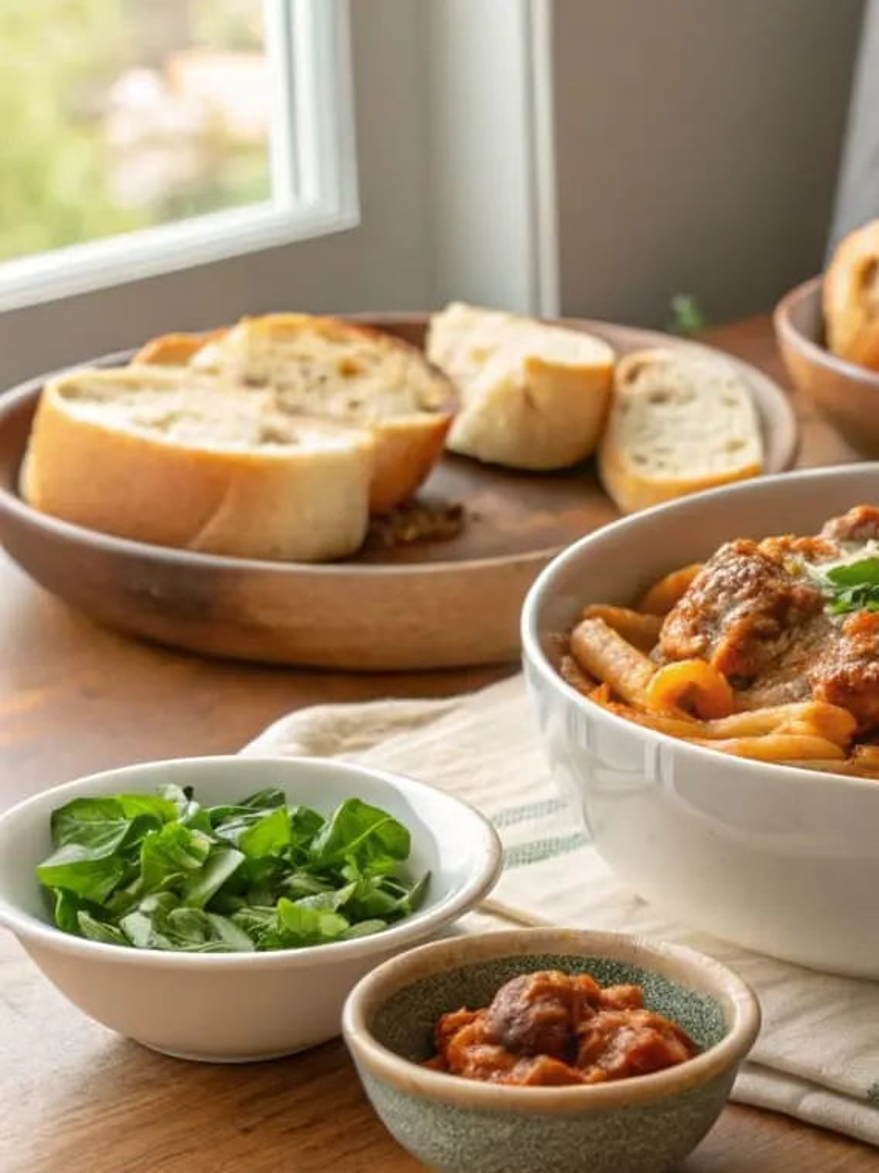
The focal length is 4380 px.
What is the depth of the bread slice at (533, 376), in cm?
137.3
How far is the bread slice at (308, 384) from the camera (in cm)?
136.5
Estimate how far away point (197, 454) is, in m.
1.27
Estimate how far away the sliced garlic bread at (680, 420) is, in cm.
138.0
